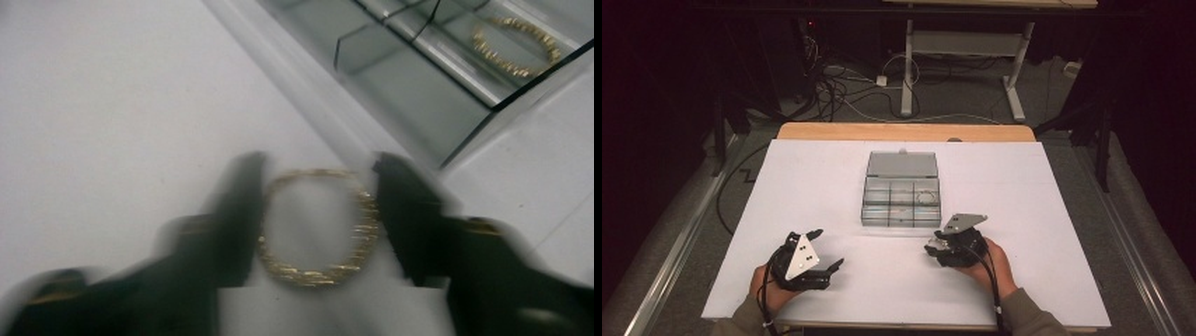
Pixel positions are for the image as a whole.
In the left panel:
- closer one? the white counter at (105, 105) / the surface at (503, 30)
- The white counter at (105, 105).
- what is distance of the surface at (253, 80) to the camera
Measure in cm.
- I'd estimate 14.3 centimeters.
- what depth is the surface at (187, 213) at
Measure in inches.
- 4.4 inches or so.
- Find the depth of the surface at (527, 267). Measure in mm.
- Maybe 56 millimeters.
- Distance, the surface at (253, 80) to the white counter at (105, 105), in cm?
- Close to 6.7 centimeters.
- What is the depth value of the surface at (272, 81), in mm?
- Looks like 142 millimeters.
